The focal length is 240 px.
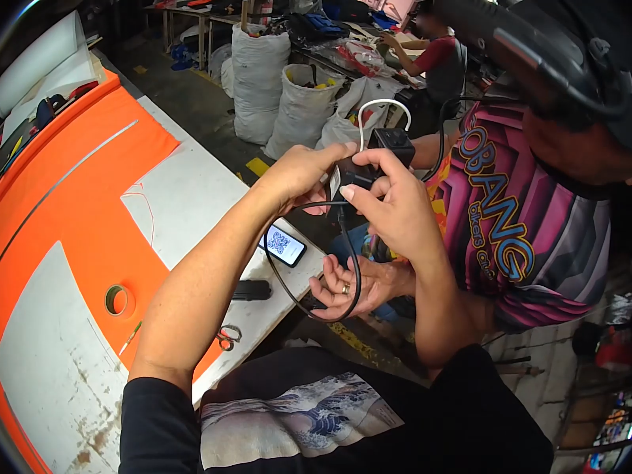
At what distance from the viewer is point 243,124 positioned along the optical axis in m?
1.592

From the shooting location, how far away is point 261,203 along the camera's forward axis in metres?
0.243

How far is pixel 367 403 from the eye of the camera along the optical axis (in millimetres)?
207

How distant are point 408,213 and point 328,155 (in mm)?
114

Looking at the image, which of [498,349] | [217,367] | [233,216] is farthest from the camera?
[498,349]

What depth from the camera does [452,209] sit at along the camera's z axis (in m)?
0.349

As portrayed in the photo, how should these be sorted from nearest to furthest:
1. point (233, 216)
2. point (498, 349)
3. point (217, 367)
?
point (233, 216) < point (217, 367) < point (498, 349)

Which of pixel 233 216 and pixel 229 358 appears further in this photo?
pixel 229 358

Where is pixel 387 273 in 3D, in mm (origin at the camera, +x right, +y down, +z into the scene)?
(94, 48, 309)

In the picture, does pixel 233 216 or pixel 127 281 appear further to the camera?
pixel 127 281

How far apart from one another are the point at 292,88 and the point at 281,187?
1189mm

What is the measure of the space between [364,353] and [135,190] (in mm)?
1430

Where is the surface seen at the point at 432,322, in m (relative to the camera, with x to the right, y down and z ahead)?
(0.151, 0.111, 0.275)

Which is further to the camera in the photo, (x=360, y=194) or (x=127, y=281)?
(x=127, y=281)

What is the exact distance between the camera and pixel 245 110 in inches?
58.82

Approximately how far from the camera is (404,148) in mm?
294

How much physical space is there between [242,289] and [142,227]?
1.217ft

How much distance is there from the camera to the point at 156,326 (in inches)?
7.52

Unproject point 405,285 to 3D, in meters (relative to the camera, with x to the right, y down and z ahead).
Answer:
(0.130, 0.071, 0.332)

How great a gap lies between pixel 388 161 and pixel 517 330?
343 millimetres

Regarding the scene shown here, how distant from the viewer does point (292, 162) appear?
262mm

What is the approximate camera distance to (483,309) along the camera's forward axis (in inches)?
14.29

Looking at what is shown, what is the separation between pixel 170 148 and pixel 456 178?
2.823 feet
